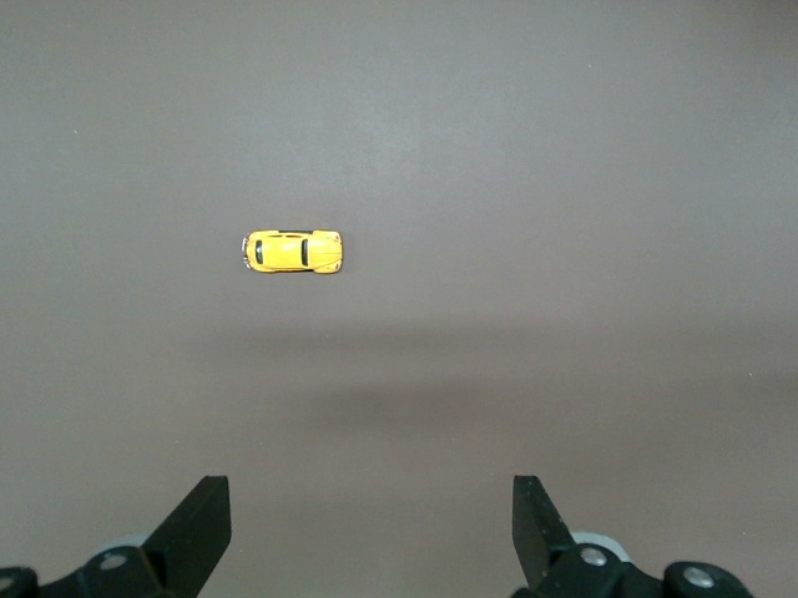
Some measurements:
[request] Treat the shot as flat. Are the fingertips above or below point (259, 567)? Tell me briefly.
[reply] The fingertips appear above point (259, 567) in the shot.
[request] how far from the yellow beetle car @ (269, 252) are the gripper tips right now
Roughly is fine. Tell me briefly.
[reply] That's about 40 cm.
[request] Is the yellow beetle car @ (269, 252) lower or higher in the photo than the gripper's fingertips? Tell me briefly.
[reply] The yellow beetle car @ (269, 252) is higher in the photo.
